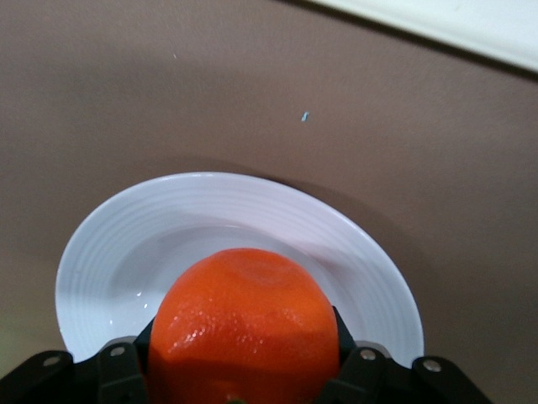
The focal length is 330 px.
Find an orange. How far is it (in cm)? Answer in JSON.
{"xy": [243, 323], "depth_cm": 10.7}
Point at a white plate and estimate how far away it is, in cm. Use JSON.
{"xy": [226, 211], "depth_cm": 17.3}
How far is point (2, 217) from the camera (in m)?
0.225
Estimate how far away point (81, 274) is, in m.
0.195
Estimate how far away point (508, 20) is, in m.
0.136
